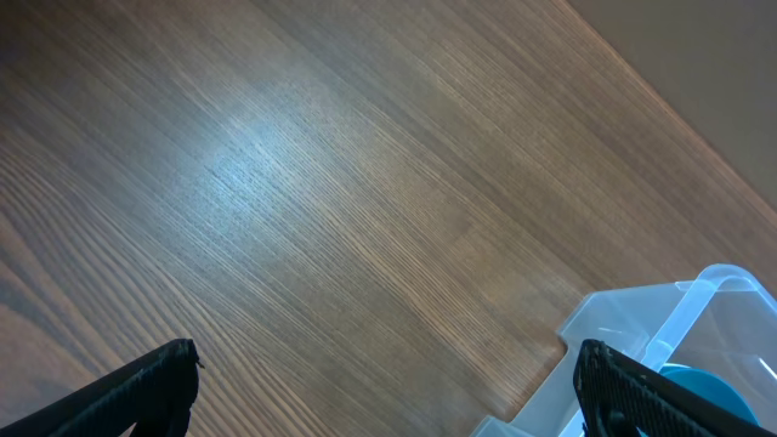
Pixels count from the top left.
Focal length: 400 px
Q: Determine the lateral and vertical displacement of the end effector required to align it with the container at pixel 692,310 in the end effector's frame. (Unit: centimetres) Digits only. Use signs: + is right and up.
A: (20.3, -9.7)
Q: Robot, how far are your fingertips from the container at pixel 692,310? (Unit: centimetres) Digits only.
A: 26.3
